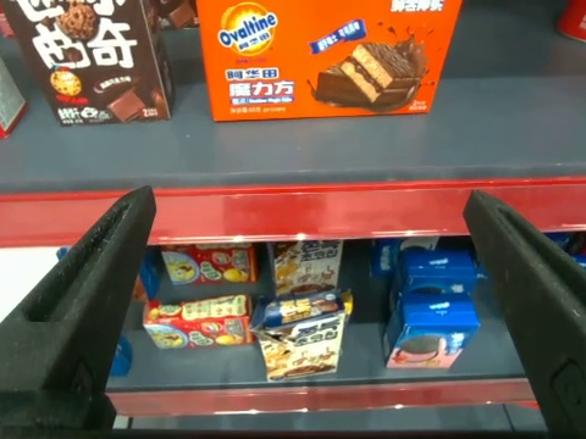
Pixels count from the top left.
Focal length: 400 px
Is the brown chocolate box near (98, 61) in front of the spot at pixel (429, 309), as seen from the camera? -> Yep.
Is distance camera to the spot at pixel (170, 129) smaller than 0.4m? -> Yep.
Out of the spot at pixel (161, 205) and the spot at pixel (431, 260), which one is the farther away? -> The spot at pixel (431, 260).
